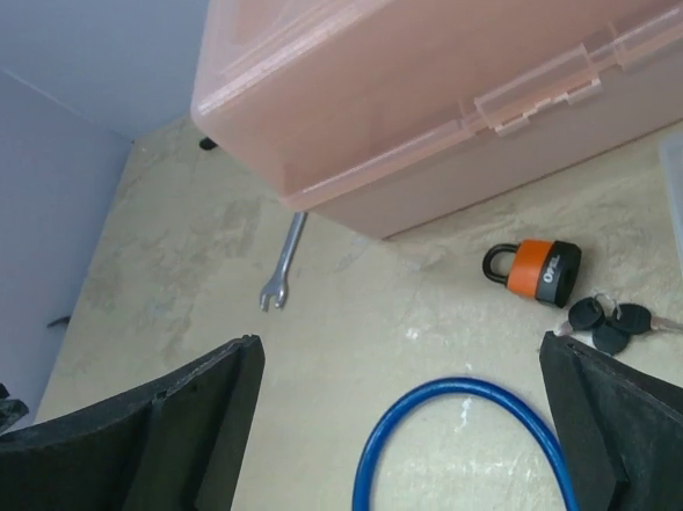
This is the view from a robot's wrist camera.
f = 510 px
In the unaltered camera image, is the lock to the left or right of the gripper?
Right.

If the lock and the silver spanner were packed in a box in reverse order from how the photo shows them, which side would the silver spanner be on, left or right?
Right.

If I nudge the silver spanner horizontally to increase its separation from the gripper, does it move left or right?
Left.

If a fog effect that thickens with distance were added to this image, which of the lock or the silver spanner would look more washed out?
The silver spanner.

